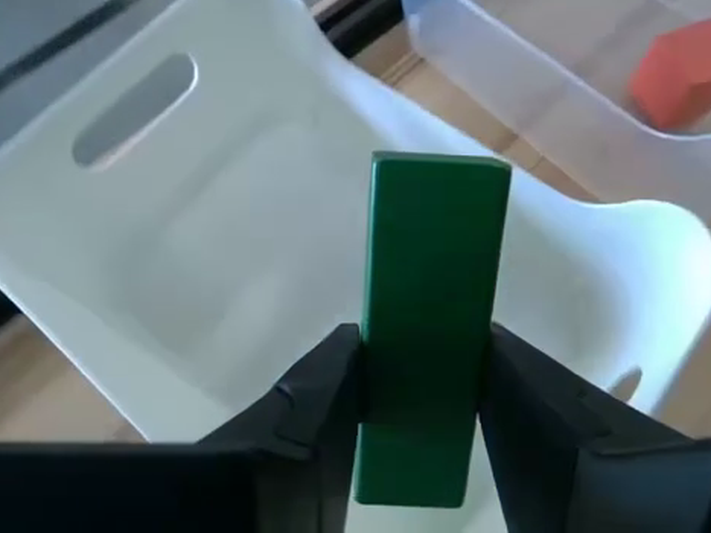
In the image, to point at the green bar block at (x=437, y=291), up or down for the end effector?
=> Up
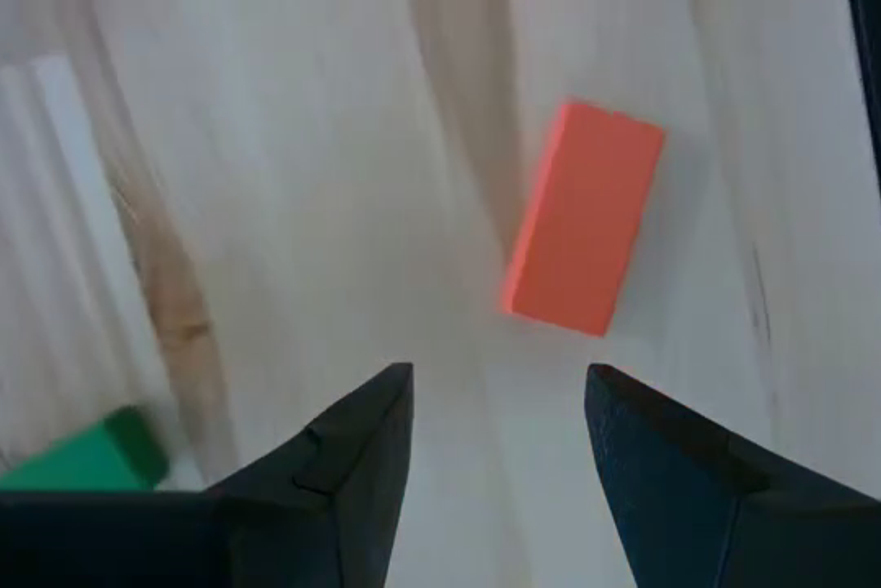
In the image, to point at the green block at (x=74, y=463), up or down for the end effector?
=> Down
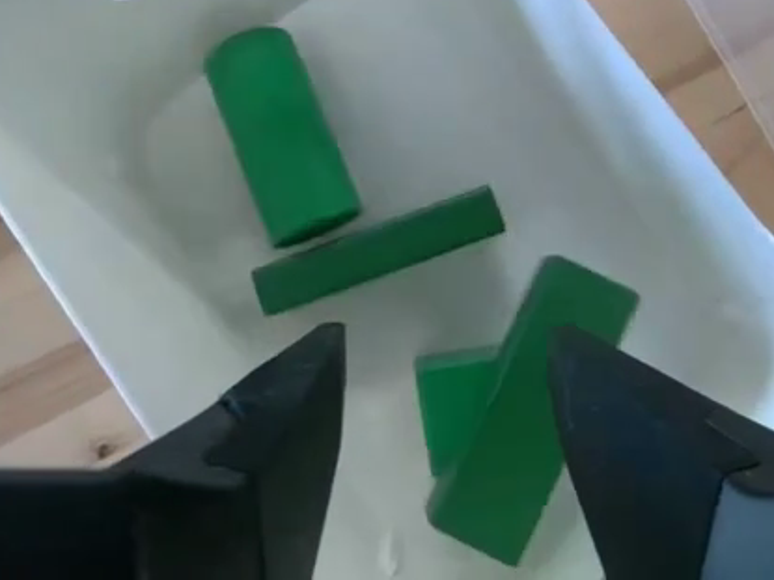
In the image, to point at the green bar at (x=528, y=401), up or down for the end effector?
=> Down
